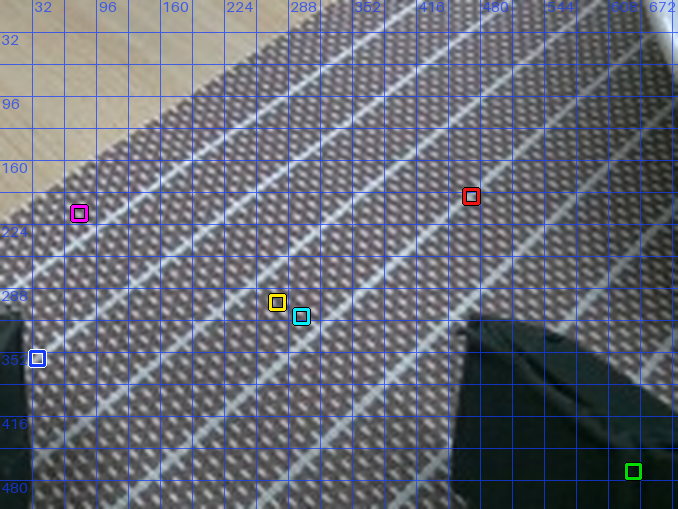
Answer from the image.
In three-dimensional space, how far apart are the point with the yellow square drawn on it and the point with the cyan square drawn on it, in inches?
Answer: Roughly 0.2 inches.
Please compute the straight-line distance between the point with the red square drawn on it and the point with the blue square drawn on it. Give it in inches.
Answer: Roughly 3.1 inches.
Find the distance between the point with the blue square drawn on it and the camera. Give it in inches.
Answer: Roughly 4.3 inches.
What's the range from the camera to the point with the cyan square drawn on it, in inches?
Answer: Roughly 4.8 inches.
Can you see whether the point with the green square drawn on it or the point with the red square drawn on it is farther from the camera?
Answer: The point with the red square drawn on it.
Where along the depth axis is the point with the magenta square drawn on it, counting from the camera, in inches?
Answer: Roughly 4.9 inches.
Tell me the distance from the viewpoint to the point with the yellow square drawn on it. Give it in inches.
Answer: Roughly 4.8 inches.
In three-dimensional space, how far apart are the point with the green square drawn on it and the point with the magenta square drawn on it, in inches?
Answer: Roughly 3.6 inches.
